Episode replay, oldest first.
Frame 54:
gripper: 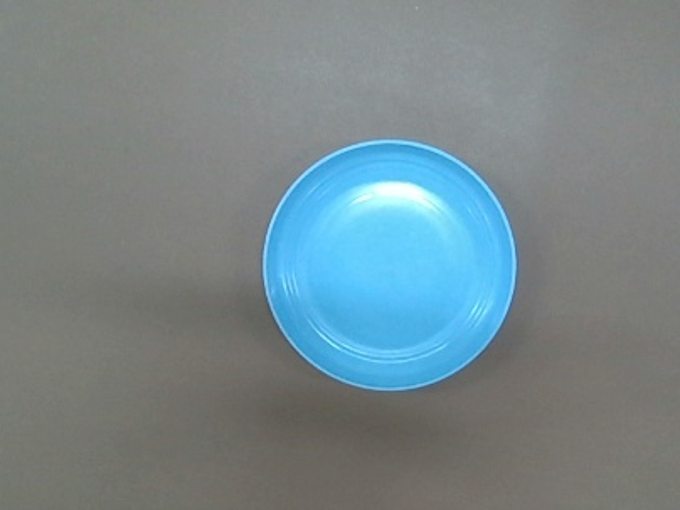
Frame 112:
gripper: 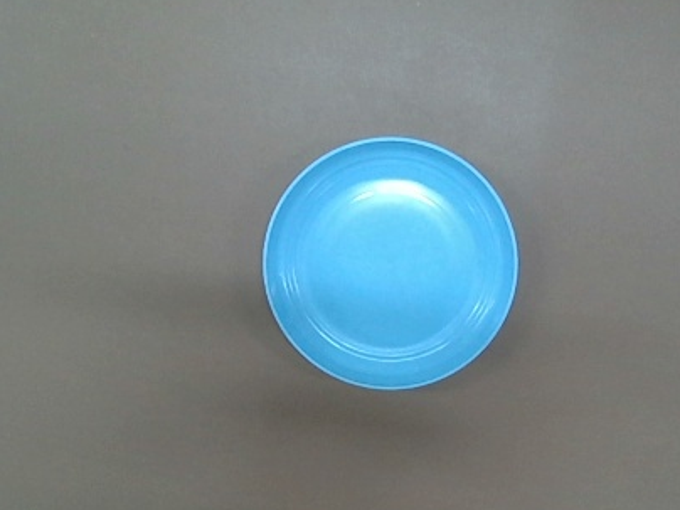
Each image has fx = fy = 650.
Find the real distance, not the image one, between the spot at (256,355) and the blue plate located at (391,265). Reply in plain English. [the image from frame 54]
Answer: The distance separating the spot at (256,355) and the blue plate located at (391,265) is roughly 137 mm.
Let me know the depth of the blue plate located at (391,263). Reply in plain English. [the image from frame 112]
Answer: The blue plate located at (391,263) appears at a camera distance of 523 mm.
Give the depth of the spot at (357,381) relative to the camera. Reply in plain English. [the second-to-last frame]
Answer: The distance from the camera to the spot at (357,381) is 524 mm.
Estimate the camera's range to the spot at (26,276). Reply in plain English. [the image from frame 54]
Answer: From where the picture was taken, the spot at (26,276) is about 551 mm away.
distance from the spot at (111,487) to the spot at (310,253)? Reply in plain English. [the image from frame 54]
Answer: Taking depth into account, the spot at (111,487) and the spot at (310,253) are 274 mm apart.
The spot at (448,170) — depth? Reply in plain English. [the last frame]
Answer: The range from the camera to the spot at (448,170) is 504 mm.
